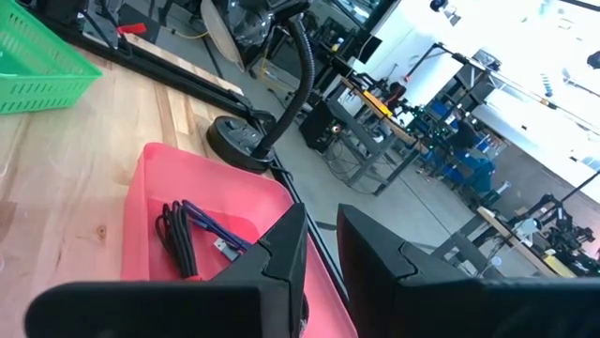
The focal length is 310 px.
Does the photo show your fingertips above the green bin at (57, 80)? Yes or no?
no

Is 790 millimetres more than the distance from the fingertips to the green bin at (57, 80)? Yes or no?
yes

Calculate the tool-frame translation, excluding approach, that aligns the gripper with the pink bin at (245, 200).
left: 8.2 centimetres, down: 12.7 centimetres

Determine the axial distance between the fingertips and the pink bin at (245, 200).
roughly 26.6 centimetres

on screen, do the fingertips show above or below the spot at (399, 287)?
above

